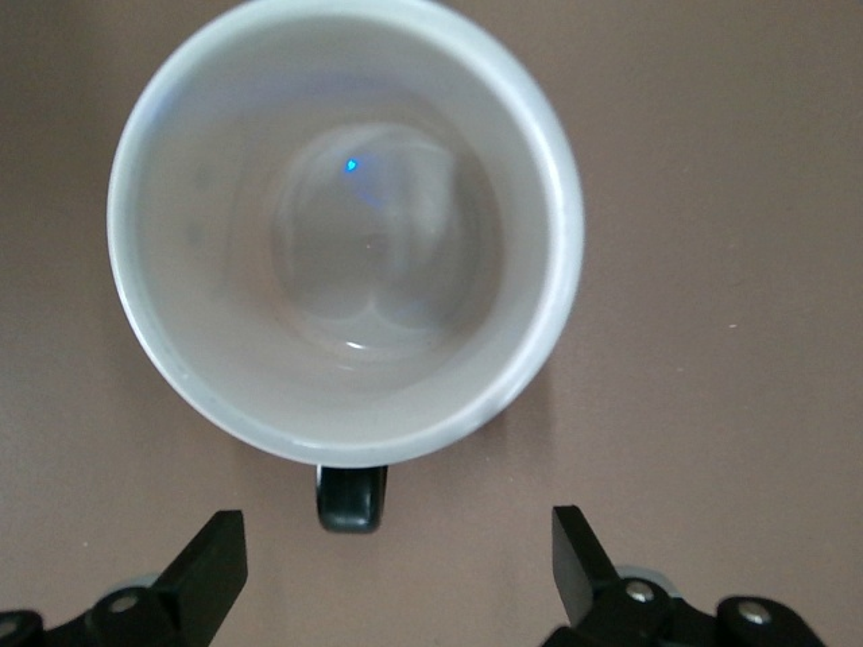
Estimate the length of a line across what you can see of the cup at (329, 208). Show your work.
Real span ~ 9.7 cm
Edge pixels: (174, 53), (515, 394)
Span in pixels = sqrt((515 - 174)**2 + (394 - 53)**2) = 482 px
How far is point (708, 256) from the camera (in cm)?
19.4
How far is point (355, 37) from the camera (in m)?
0.113
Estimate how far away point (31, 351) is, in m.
0.189
